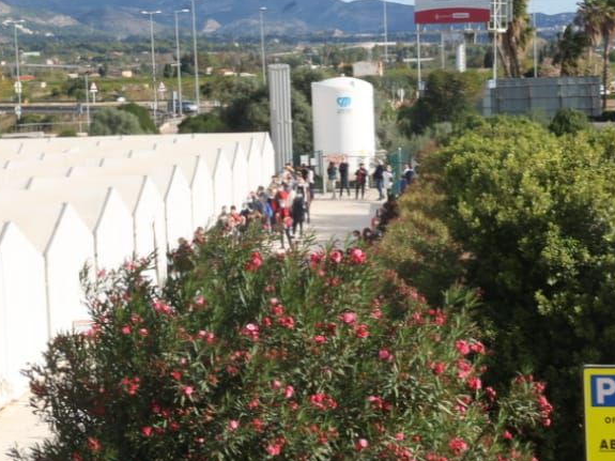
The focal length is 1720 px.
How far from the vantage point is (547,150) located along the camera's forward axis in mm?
21459

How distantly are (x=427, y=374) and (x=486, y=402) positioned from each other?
1.82 m

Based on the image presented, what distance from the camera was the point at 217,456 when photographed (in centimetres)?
1014

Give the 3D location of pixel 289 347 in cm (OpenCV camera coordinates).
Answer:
(-11, 72, 1066)

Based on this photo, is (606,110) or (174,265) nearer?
(174,265)

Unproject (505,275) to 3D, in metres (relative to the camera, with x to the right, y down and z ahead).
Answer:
(2.11, 0.48, 18.27)

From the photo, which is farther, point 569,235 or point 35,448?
point 569,235

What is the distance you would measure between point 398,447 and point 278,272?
1.68 m

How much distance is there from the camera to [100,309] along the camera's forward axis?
11639 mm

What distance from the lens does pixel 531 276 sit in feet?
60.0

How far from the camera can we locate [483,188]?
22.5 metres

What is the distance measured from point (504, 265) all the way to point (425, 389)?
7.81 m

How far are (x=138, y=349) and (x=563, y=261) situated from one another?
24.8ft

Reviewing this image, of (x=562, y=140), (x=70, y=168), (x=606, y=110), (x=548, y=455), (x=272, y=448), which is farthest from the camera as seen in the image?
(x=606, y=110)

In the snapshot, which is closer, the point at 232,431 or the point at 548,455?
the point at 232,431

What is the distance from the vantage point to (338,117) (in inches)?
2629

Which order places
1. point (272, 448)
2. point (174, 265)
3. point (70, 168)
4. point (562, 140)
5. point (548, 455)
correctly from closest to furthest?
1. point (272, 448)
2. point (174, 265)
3. point (548, 455)
4. point (562, 140)
5. point (70, 168)

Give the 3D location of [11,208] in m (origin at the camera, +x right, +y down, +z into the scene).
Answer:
(-5.14, -0.38, 30.12)

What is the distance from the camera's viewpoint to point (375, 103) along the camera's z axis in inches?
3093

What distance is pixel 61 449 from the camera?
11048 millimetres

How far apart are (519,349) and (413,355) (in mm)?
7085

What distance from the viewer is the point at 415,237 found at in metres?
22.6

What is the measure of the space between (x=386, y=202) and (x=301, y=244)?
32.4m
